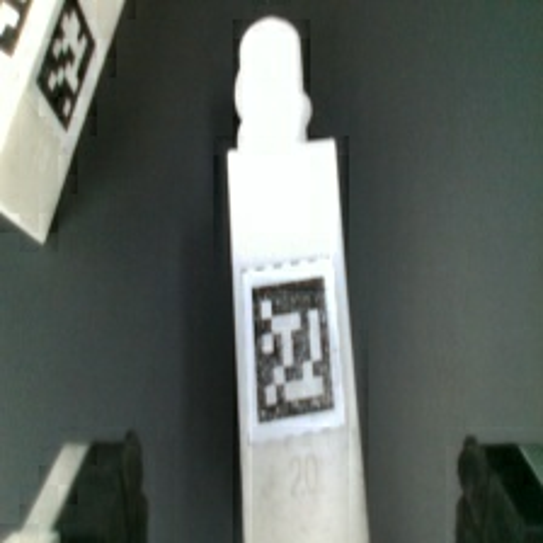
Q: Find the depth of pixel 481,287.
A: Roughly 0.139 m
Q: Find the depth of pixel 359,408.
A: Roughly 0.129 m
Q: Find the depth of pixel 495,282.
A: Roughly 0.140 m
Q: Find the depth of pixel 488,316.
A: Roughly 0.138 m
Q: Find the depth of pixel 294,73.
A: Roughly 0.118 m
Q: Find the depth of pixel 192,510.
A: Roughly 0.120 m
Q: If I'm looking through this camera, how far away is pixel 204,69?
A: Roughly 0.141 m
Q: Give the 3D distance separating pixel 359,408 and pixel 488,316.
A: Roughly 0.051 m
